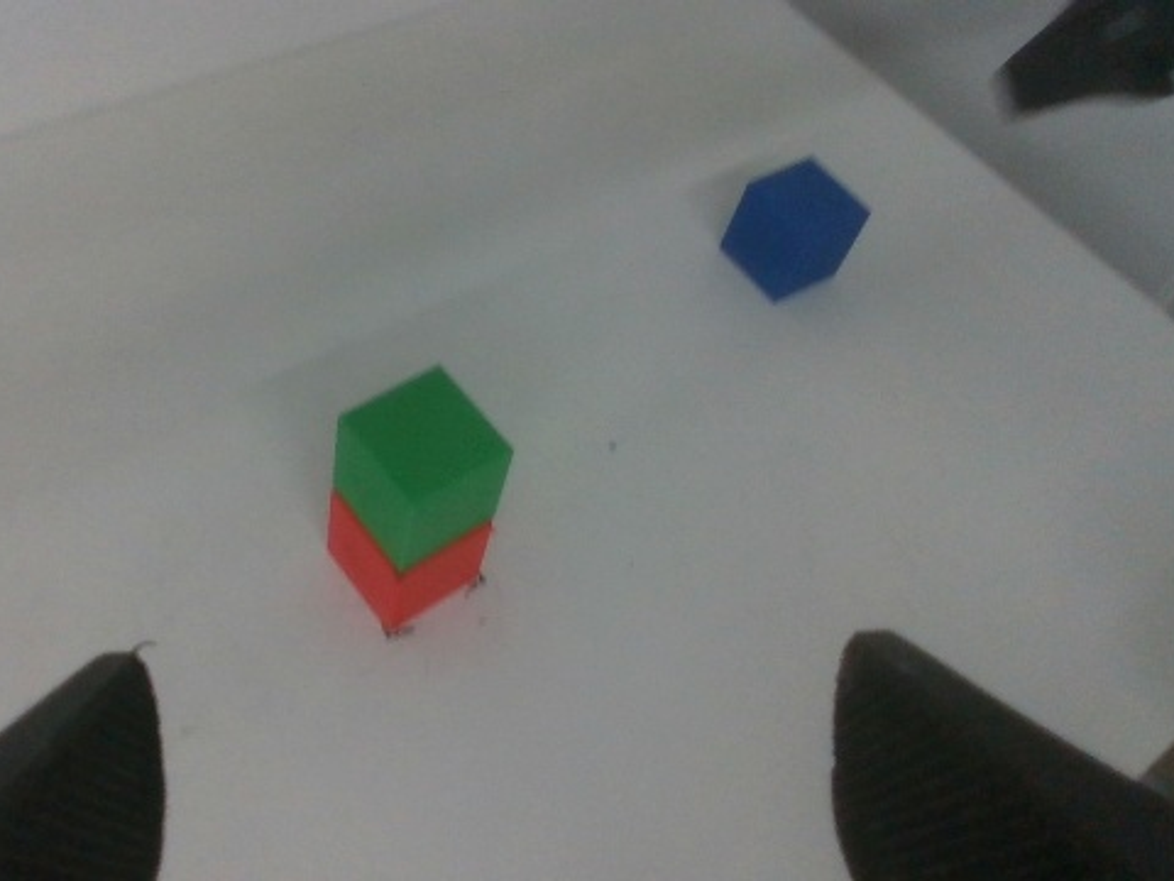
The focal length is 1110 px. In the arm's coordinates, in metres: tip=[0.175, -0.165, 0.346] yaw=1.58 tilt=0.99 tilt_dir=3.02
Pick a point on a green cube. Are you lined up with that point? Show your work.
Green cube: pixel (424, 453)
Spot straight below the gripper: below the picture
Offset right in the picture ≈ 0.027 m
Offset up in the picture ≈ 0.194 m
Picture right, in the arm's axes = (cos(yaw), sin(yaw)) = (cos(1.58), sin(1.58)) = (-0.009, 1.000)
Picture up, in the arm's axes = (-sin(yaw), cos(yaw)) = (-1.000, -0.009)
Move = offset right · picture right + offset up · picture up = 0.027 · (-0.009, 1.000) + 0.194 · (-1.000, -0.009) = (-0.194, 0.025) m
Goal = tip + move = (0.175, -0.165) + (-0.194, 0.025) = (-0.019, -0.140) m
Length of the move = √((-0.194)² + 0.025²) = 0.196 m
Lined up (within 0.02 m)? 0.196 ≥ 0.02, so no
